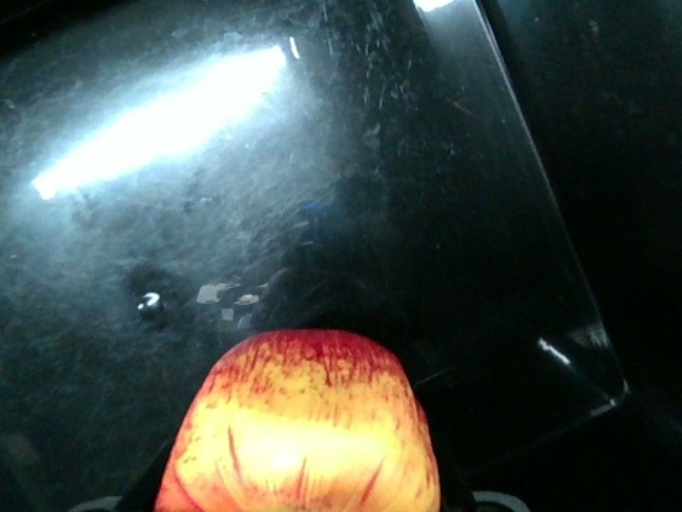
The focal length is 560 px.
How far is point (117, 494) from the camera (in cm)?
21.0
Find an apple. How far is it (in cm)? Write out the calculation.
Position in the image: (301, 479)
Edges: (170, 458), (434, 458)
Size in pixels = 434 − 170 = 264 px
Real size ≈ 5.6 cm
Depth = focal length × real size / size in pixels = 560 × 5.6 / 264 = 11.9 cm
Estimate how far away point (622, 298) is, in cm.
19.0
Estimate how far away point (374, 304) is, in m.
0.205
